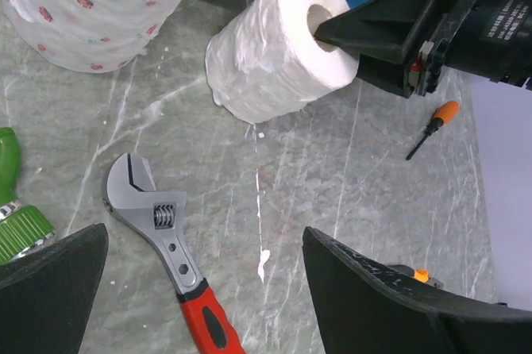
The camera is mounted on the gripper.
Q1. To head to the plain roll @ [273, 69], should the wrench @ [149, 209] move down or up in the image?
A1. up

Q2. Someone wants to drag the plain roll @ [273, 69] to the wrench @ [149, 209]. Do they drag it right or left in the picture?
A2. left

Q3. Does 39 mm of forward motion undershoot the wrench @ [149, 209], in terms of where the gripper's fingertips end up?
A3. yes

